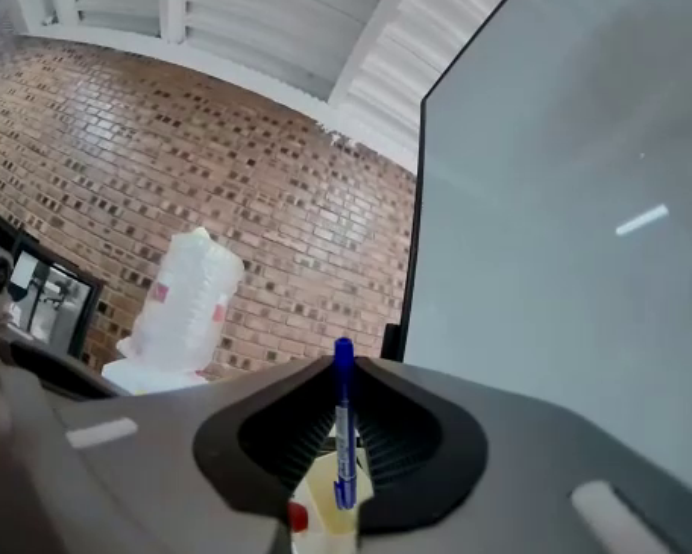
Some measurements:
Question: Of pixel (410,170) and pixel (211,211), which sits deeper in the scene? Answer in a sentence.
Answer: Pixel (410,170) is deeper.

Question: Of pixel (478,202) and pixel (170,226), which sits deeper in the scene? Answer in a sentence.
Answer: Pixel (170,226) is deeper.

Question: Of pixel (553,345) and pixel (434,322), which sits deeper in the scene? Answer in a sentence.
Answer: Pixel (434,322) is deeper.

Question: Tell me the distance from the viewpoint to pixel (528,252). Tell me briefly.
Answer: 16.7 cm, roughly.

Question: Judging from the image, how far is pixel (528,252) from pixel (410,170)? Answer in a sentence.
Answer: I get 175.6 cm.

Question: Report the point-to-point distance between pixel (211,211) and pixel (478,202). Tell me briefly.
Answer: Just about 113.9 cm.

